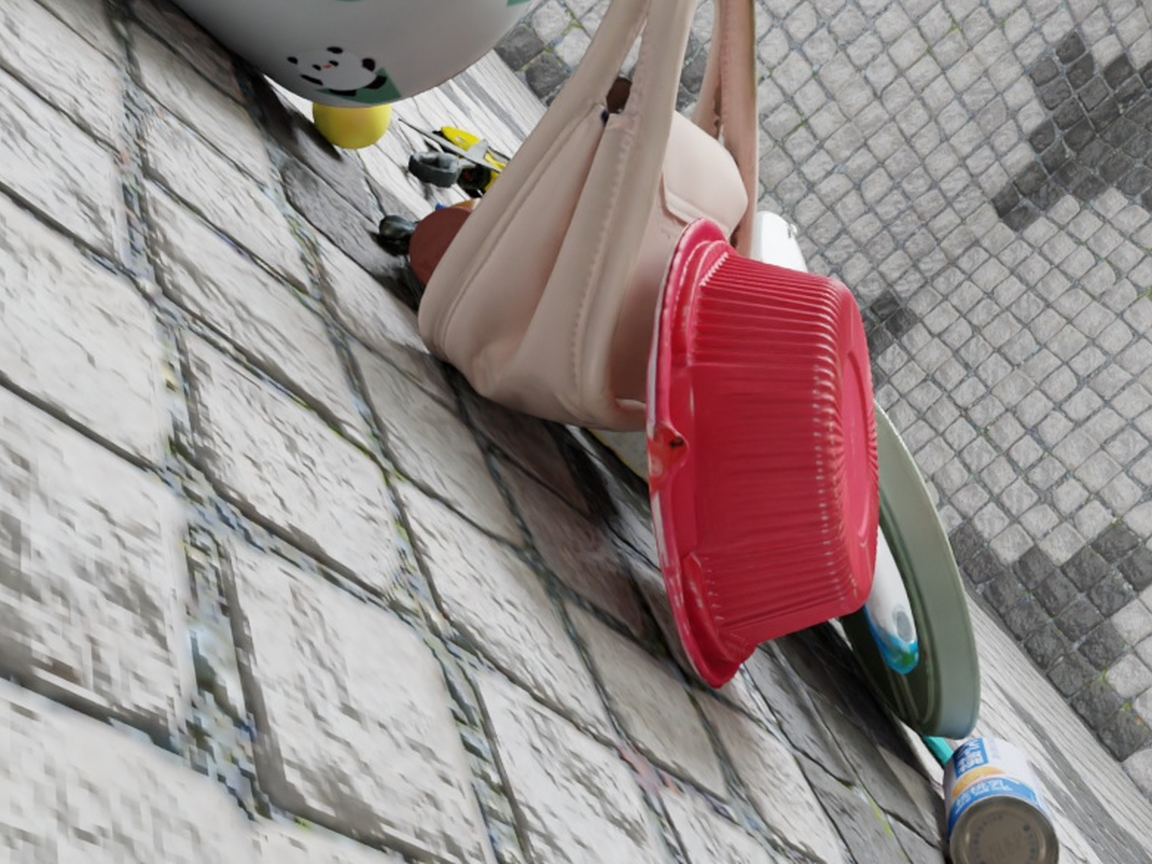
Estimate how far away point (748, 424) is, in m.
0.523
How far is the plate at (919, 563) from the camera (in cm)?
82.1
